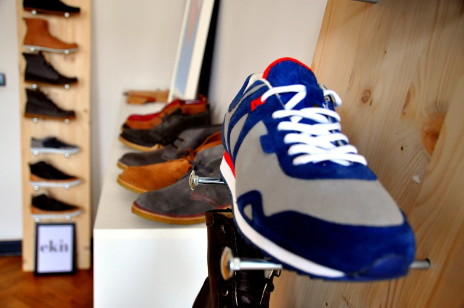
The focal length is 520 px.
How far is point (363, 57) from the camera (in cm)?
49.2
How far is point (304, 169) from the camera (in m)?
0.383
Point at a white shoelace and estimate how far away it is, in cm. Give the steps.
Position in the image: (313, 133)
Endpoints: (271, 88), (365, 165)
Apparent span = sqrt((365 - 271)^2 + (165 - 88)^2) = 122 px
Actual span ≈ 9.5 cm
Distance = focal length * actual span / apparent span = 520 * 9.5 / 122 = 40.5 cm
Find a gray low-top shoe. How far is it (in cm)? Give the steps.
Position in the image: (171, 149)
Endpoints: (119, 167), (222, 125)
Apparent span = sqrt((222 - 119)^2 + (167 - 125)^2) = 111 px
Actual span ≈ 22.1 cm
Distance = focal length * actual span / apparent span = 520 * 22.1 / 111 = 103.5 cm
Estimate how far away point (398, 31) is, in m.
0.444
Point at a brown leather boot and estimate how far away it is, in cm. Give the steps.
Position in the image: (163, 169)
Endpoints: (123, 187), (221, 142)
Apparent span = sqrt((221 - 123)^2 + (187 - 142)^2) = 108 px
Actual span ≈ 18.9 cm
Distance = focal length * actual span / apparent span = 520 * 18.9 / 108 = 91.0 cm
